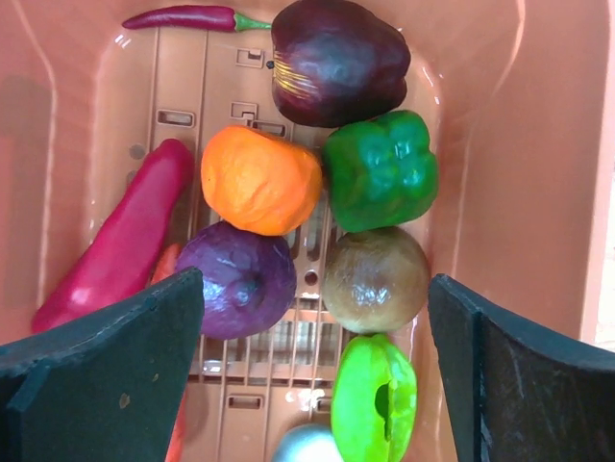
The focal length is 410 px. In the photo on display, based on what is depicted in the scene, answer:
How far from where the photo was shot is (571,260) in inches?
6.60

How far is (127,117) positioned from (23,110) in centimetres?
7.0

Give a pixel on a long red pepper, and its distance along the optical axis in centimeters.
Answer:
(120, 240), 24.7 centimeters

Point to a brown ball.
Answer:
[375, 278]

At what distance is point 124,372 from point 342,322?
201 millimetres

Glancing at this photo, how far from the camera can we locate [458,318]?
108 millimetres

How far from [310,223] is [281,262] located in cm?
5.5

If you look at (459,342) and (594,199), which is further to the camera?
(594,199)

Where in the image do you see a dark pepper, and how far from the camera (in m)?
(339, 60), 0.221 m

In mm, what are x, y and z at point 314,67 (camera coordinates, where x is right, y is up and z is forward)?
(4, 88, 222)

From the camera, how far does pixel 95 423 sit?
85mm

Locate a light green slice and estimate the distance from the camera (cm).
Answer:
[375, 400], 25.7 cm

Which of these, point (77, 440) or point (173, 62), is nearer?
point (77, 440)

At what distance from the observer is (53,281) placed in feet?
0.824

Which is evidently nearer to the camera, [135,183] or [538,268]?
[538,268]

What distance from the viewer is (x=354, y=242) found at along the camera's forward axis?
27.8 centimetres

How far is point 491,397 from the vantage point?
8.6 cm

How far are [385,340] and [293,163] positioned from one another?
133 mm

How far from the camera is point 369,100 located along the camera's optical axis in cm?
23.5

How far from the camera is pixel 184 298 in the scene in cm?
13.2

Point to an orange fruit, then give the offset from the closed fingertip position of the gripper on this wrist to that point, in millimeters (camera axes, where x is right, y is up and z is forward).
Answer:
[260,181], offset (-28, 44, 75)

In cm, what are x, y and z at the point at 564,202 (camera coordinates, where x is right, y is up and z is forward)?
(11.3, 1.2, 17.4)

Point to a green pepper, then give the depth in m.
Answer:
(380,169), 0.215 m
